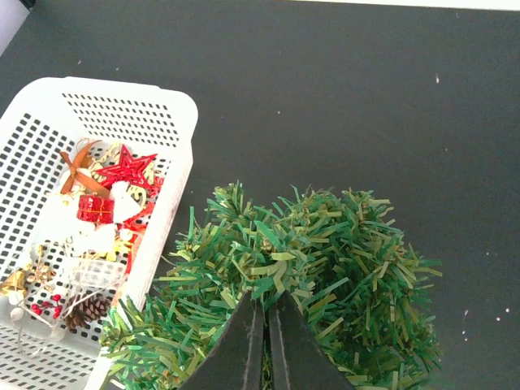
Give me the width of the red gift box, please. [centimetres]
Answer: 4.1 centimeters
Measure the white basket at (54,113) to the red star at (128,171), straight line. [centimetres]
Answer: 13.8 centimeters
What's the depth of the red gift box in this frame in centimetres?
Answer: 41.0 centimeters
